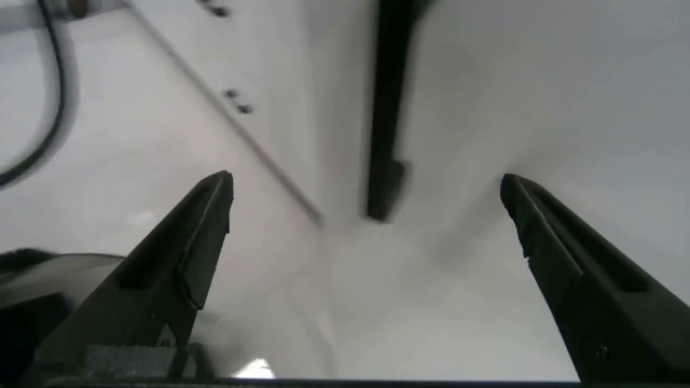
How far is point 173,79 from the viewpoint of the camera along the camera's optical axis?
1.257 meters

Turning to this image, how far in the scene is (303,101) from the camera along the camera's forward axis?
1.914 ft

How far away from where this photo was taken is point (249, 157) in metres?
0.986

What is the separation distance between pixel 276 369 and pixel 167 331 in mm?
628

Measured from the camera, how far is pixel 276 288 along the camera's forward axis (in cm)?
73.4

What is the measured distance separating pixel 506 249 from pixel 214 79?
87.6 cm

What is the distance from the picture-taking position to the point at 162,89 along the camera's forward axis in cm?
121.8

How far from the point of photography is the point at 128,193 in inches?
36.39

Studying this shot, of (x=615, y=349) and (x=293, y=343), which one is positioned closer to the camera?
(x=615, y=349)

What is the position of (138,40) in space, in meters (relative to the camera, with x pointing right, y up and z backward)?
(-0.827, 0.624, -1.430)

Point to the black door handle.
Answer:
(386, 108)

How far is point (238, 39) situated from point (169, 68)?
0.786m

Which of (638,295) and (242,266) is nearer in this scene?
(638,295)

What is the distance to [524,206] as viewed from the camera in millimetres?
109

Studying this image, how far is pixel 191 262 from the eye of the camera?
89 mm

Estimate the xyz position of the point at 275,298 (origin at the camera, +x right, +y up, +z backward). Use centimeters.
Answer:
(-13.6, -21.1, -72.0)

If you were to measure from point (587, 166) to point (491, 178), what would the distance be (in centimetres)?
7.7

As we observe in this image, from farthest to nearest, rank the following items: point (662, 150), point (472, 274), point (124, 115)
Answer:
point (124, 115)
point (472, 274)
point (662, 150)
